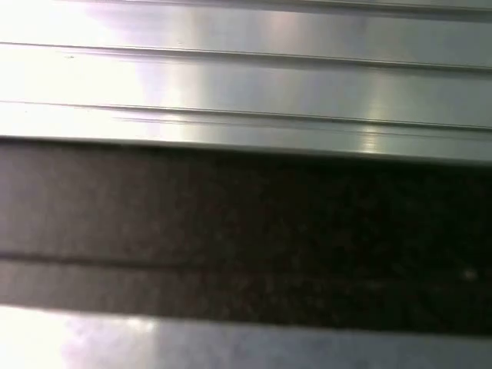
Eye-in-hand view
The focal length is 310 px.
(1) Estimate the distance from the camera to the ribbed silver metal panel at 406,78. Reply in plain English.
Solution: The depth is 19.5 cm.
